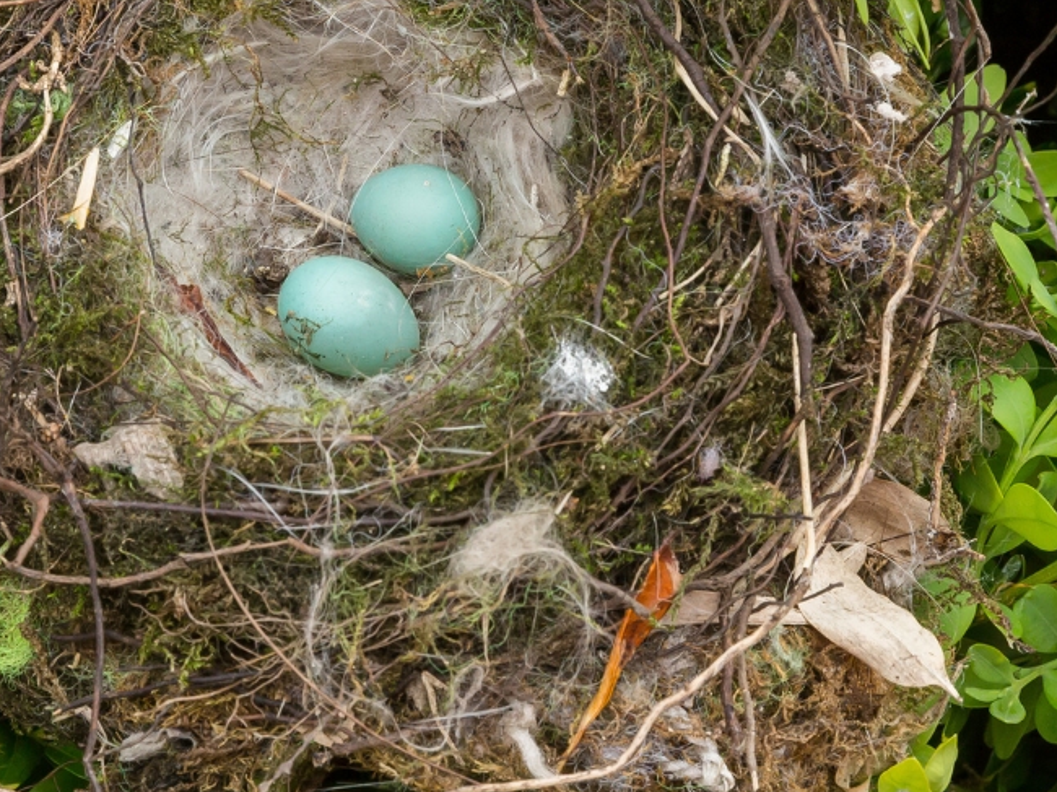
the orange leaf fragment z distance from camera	11.2 in.
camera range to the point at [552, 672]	11.2 in.
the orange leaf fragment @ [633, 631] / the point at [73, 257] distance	3.8 in.
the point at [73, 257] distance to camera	12.7 in.
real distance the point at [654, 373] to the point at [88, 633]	3.2 in.
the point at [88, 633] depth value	11.3 in.
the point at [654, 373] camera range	11.8 in.
